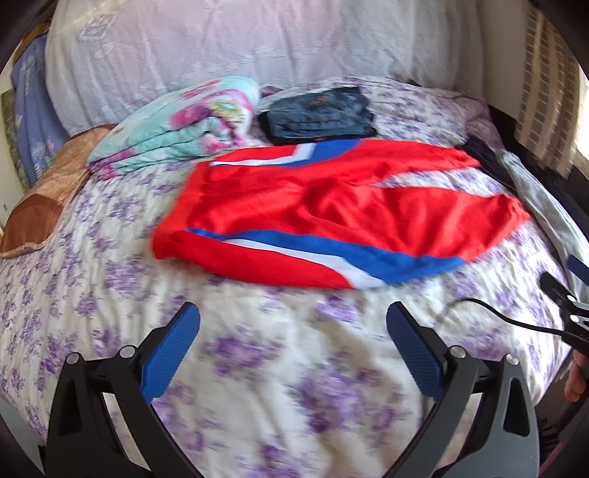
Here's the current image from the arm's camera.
pixel (191, 364) distance from pixel (284, 334) (m)	0.083
camera range to pixel (350, 427) (m)	0.123
pixel (284, 334) distance to camera (m)	0.179
